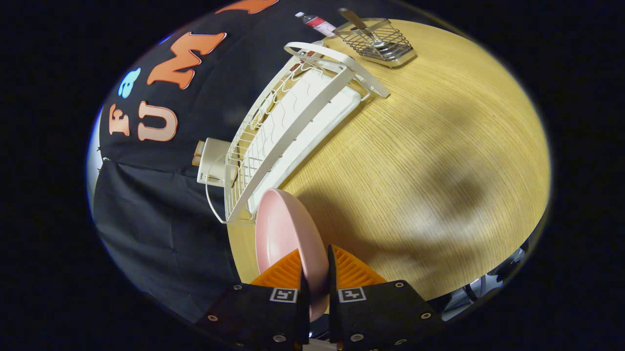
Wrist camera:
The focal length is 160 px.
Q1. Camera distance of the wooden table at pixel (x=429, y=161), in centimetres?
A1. 12

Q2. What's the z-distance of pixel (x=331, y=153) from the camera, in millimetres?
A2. 193

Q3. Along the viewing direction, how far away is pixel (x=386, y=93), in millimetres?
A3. 144

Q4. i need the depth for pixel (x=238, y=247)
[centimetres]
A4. 44

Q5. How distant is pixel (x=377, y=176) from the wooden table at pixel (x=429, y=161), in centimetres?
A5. 6

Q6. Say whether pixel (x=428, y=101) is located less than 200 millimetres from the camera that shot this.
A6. Yep.

